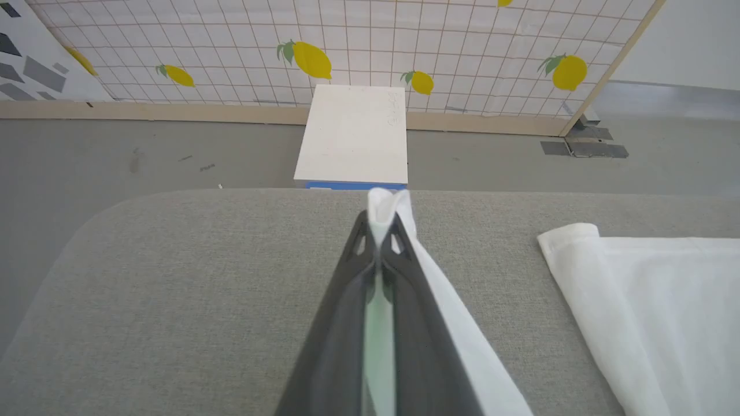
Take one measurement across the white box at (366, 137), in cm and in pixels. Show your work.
Actual size ~ 22.1 cm
Edges: (304, 135), (406, 139)
Size in the image = sqrt((406 - 304)**2 + (139 - 135)**2) = 102 px
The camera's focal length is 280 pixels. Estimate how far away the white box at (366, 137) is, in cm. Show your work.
Distance = focal length * actual size / size in the image = 280 * 22.1 / 102 = 60.7 cm
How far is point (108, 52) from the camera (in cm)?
64.4
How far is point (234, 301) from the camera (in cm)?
21.3
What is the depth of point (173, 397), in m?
0.178
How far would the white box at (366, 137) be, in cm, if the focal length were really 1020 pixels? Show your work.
Distance = focal length * actual size / size in the image = 1020 * 22.1 / 102 = 221.0 cm
